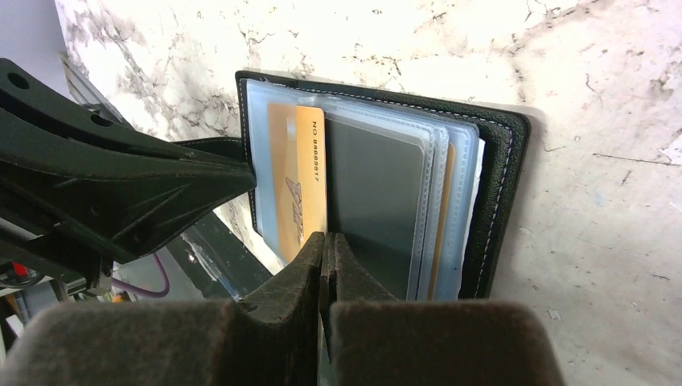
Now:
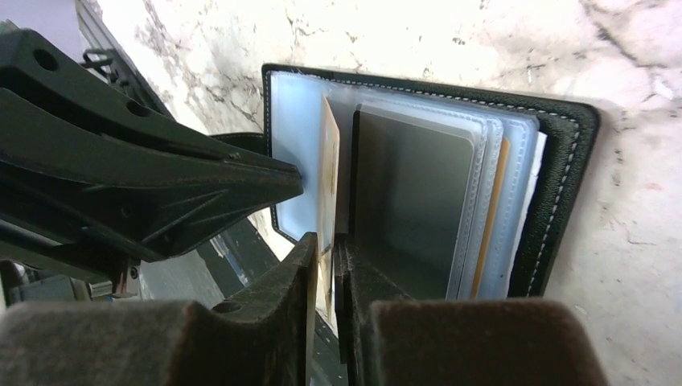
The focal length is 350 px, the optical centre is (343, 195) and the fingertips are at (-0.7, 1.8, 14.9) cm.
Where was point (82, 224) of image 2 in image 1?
[55, 220]
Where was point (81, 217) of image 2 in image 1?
[54, 210]
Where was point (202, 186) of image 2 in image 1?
[162, 181]
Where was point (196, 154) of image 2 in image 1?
[155, 155]
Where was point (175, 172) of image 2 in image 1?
[136, 167]
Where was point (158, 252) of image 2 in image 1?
[128, 251]
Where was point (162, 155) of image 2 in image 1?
[124, 155]
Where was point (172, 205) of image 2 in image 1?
[138, 205]
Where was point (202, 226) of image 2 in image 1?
[169, 226]
